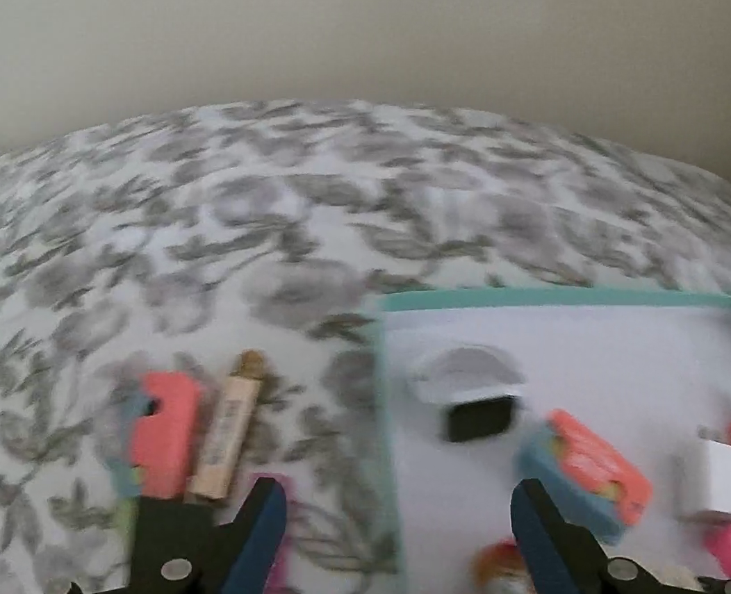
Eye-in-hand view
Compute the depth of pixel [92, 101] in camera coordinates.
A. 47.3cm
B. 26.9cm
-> A
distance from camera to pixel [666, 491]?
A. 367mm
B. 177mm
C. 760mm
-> B
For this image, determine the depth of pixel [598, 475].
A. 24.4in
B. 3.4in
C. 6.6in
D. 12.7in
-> C
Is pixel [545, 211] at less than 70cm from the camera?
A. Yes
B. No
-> A
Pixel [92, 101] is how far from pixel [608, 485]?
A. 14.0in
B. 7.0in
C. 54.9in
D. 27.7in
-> D
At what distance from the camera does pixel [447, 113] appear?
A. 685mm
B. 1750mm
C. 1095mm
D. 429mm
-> D
